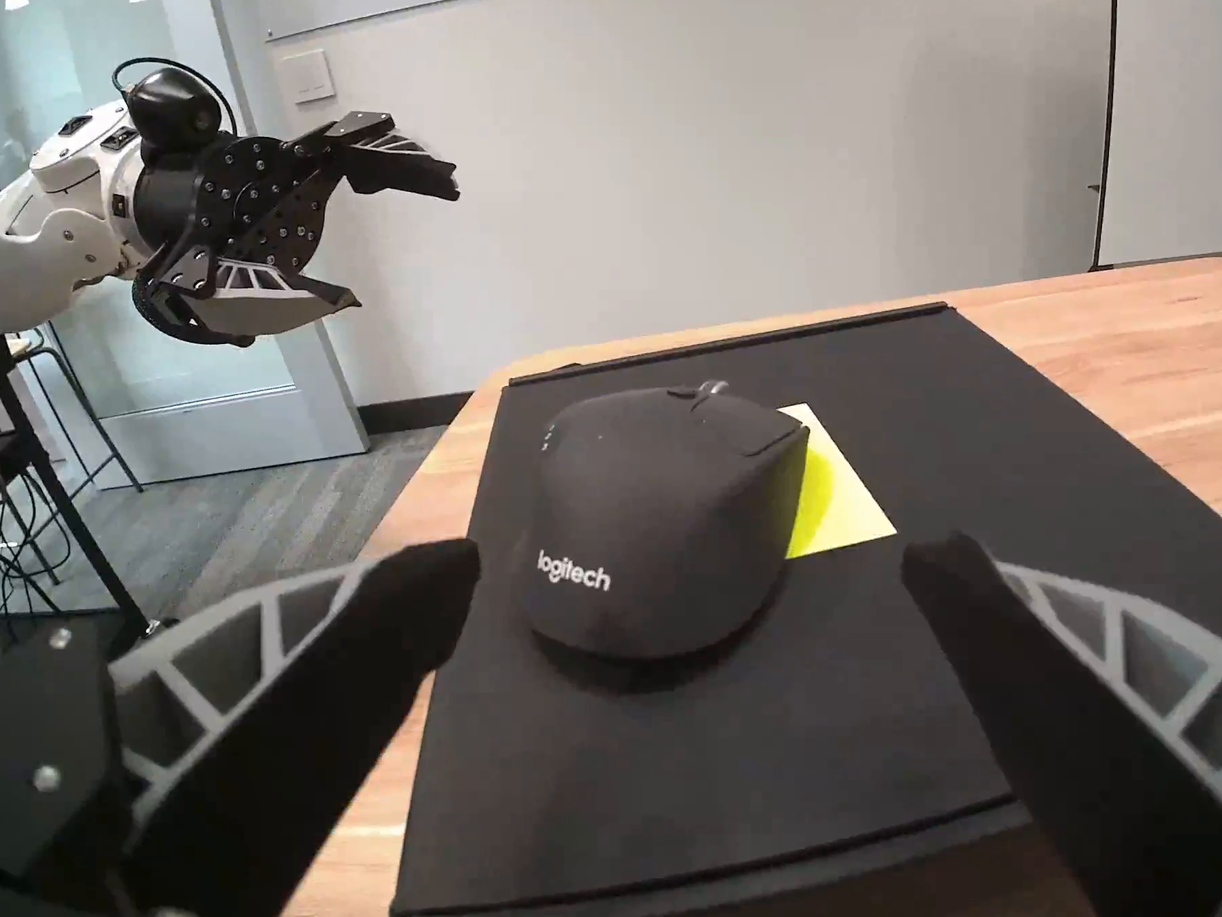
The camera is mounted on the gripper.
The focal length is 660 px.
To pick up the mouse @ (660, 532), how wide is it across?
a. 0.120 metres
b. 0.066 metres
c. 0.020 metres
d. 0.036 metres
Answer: b. 0.066 metres
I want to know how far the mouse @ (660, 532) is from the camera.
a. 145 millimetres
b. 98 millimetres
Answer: a. 145 millimetres
